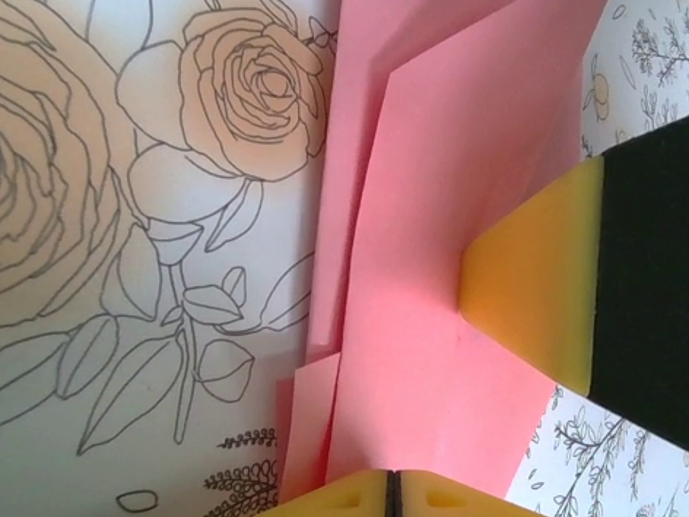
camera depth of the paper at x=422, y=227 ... 10.8 centimeters
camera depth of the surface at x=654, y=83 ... 19.5 centimeters
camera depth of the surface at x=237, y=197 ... 8.7 centimeters
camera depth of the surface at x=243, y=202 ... 8.7 centimeters
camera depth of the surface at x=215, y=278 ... 8.4 centimeters
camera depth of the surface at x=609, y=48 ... 17.1 centimeters
